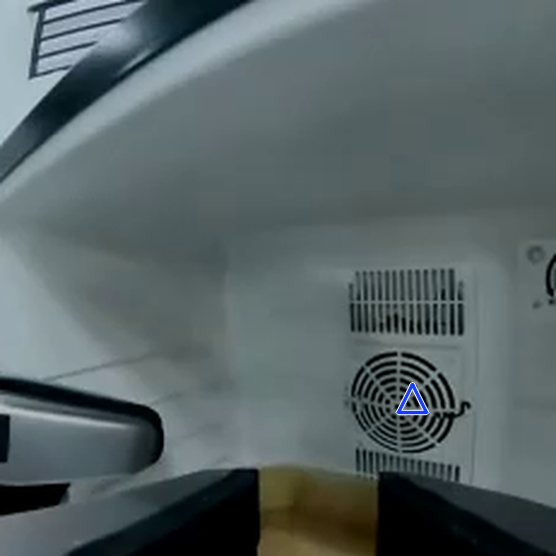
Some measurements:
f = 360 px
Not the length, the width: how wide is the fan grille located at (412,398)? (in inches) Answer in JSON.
{"result_in": 3.4}
